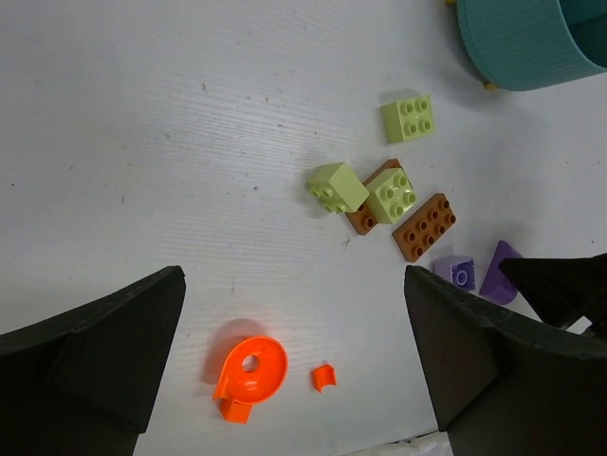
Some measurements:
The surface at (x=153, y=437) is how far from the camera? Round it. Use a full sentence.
The camera sees the surface at (x=153, y=437) at a depth of 24 cm.
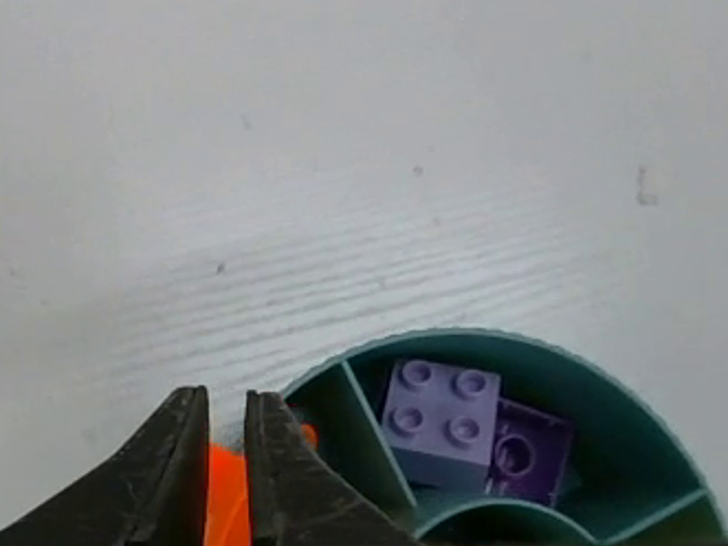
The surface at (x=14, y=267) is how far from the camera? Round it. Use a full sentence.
The camera sees the surface at (x=14, y=267) at a depth of 30 cm.
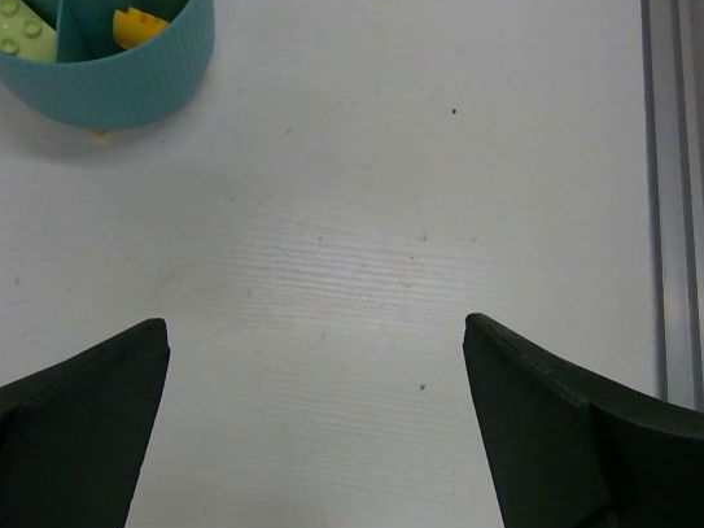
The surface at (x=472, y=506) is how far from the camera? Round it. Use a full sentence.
The camera sees the surface at (x=472, y=506) at a depth of 33 cm.
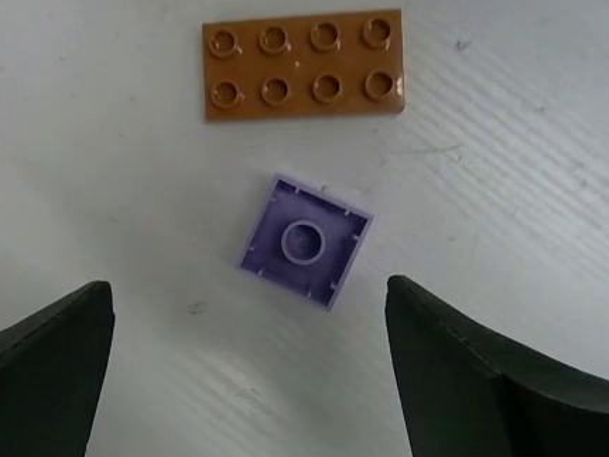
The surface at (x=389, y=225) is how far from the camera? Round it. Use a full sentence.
The camera sees the surface at (x=389, y=225) at a depth of 19 cm.
